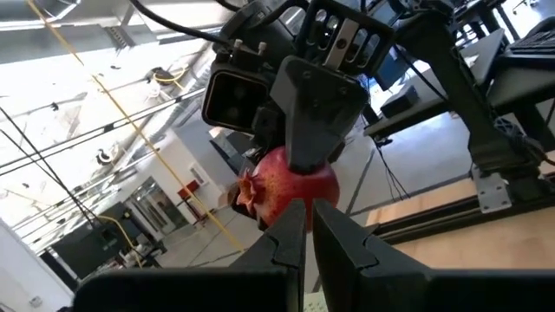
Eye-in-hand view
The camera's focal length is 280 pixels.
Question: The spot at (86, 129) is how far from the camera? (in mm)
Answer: about 3852mm

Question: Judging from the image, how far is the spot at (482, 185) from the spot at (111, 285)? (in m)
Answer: about 0.747m

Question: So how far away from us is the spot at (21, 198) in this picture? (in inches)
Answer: about 139.7in

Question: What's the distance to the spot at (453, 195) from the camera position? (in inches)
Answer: about 26.4in

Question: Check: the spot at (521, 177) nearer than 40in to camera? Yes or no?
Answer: yes

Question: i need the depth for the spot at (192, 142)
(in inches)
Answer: about 207.5in

